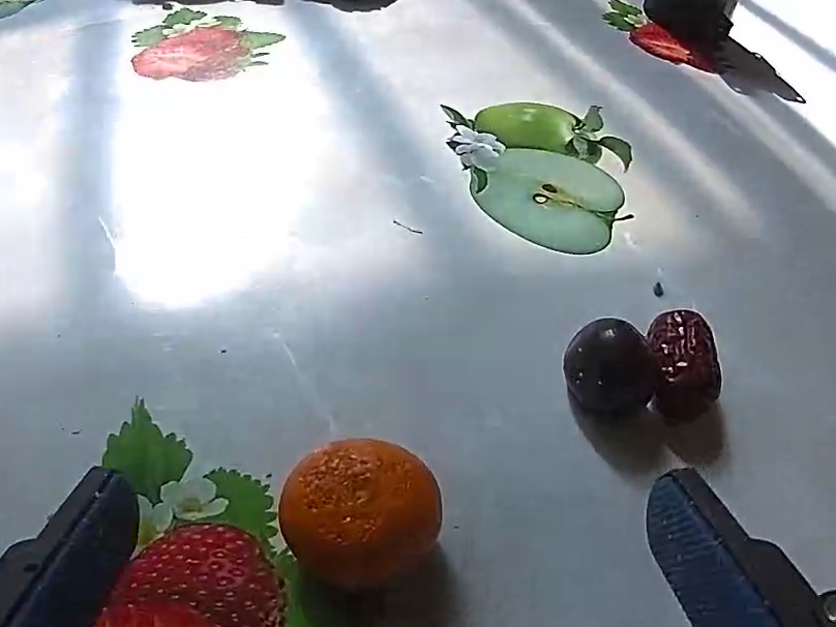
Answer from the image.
**Question:** In top-left-origin pixel coordinates, is the y of the small round orange tangerine at pixel x=361, y=511 minus the y of the wrinkled red date positive or negative?
**Answer:** Positive.

**Question:** Would rotating the camera to the right push the dark purple plum further from the centre of view?
**Answer:** No.

**Question:** Does nudging the small round orange tangerine at pixel x=361, y=511 on its left side, as the camera sees it, move it farther or closer, relative to the dark purple plum?
**Answer:** Closer.

**Question:** If you flipped this picture across its horizontal axis, on which side of the small round orange tangerine at pixel x=361, y=511 would the wrinkled red date be: left or right?
**Answer:** Right.

**Question:** Taking the top-left corner as the origin, which would have the maximum y pixel coordinate, the small round orange tangerine at pixel x=361, y=511 or the dark purple plum?
**Answer:** The small round orange tangerine.

